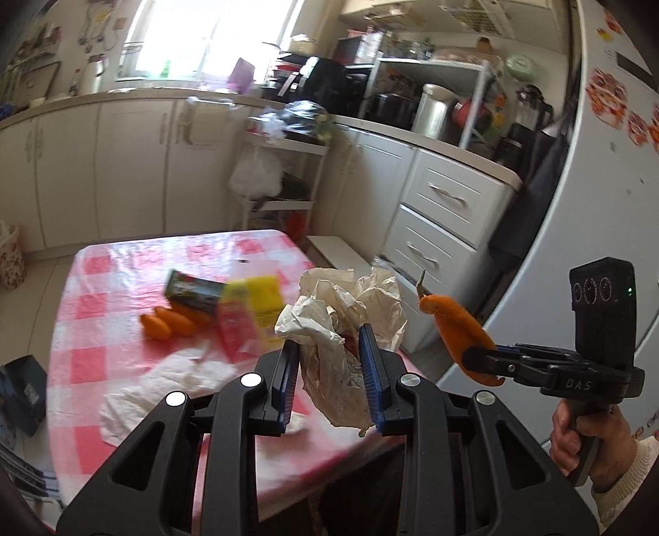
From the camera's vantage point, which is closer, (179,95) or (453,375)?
(453,375)

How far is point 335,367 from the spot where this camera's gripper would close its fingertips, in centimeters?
3.0

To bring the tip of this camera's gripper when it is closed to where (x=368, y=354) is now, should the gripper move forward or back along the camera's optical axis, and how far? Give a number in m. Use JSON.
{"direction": "back", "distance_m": 0.036}

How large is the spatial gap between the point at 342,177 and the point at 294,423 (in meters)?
1.060

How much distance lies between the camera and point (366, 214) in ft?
3.371

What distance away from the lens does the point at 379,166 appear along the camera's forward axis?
36.93 inches

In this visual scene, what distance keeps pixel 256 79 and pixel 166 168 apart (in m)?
0.948

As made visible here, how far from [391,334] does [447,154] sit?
30.90 inches

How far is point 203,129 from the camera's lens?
2.726ft

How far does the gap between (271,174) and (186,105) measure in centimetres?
50.4

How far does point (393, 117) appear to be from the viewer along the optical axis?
1.078 metres

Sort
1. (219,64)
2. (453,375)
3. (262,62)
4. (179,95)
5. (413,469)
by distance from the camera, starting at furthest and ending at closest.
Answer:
(262,62) > (219,64) > (179,95) > (453,375) > (413,469)

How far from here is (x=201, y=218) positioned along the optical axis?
1.147m

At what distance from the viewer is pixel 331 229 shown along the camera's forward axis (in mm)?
1219

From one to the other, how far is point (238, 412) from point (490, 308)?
1395mm

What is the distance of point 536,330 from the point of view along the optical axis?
16.80 inches

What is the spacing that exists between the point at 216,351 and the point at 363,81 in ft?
4.730

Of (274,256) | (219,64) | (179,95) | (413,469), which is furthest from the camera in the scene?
(219,64)

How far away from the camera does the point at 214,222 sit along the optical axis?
3.914 ft

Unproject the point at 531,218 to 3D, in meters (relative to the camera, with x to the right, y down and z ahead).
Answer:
(0.619, -0.149, 0.576)

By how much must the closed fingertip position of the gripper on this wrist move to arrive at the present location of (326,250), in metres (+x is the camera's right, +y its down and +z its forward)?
(-0.002, -0.101, 0.855)

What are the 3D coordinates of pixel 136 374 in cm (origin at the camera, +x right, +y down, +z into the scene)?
(-22.5, 12.5, 21.7)

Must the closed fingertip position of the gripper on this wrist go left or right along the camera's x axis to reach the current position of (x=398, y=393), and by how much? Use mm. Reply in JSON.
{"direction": "right", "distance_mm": 24}

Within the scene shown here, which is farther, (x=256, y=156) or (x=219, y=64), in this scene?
(x=219, y=64)

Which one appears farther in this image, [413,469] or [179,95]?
[179,95]

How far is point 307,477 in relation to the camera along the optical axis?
0.187 meters

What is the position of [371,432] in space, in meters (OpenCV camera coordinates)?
(0.051, 0.190, 0.246)
